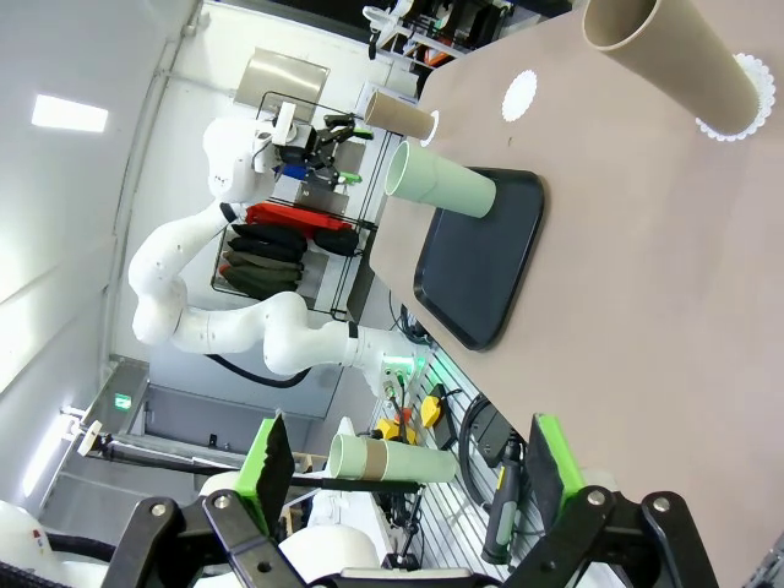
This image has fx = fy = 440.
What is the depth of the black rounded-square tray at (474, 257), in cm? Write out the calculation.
Physical size ≈ 26.5 cm
Edge pixels: (449, 330), (504, 170)
Size in pixels = √((504 - 449)² + (330 - 170)²) = 169 px
Depth = focal length × physical size / size in pixels = 440 × 26.5 / 169 = 69.0 cm
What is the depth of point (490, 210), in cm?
67.1
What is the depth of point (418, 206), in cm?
98.4
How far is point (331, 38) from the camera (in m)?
3.949
